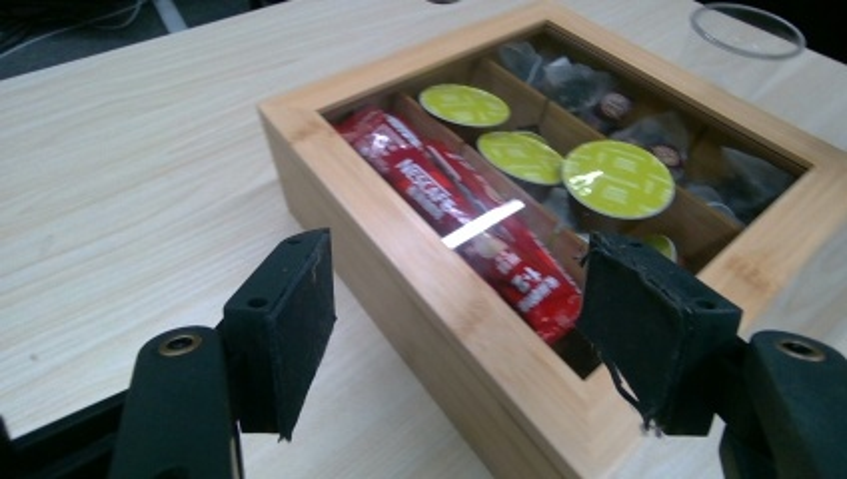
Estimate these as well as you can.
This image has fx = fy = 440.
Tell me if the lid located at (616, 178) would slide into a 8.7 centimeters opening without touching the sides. Yes
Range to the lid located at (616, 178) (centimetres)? 22
